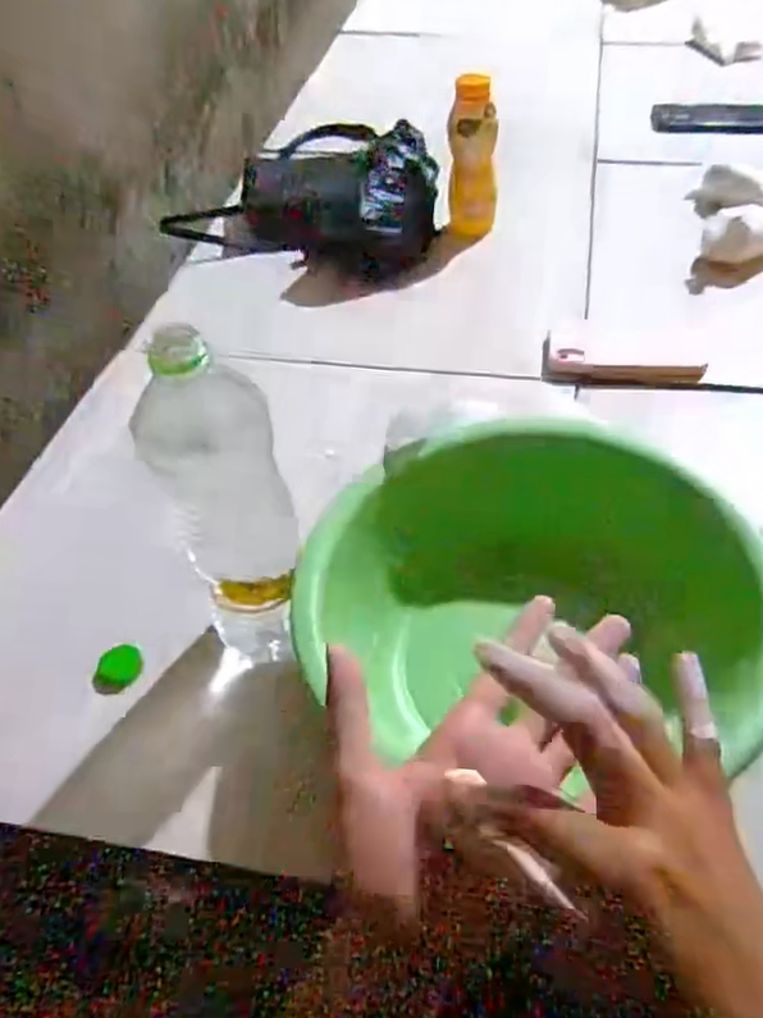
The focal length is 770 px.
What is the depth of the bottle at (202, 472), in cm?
50.1
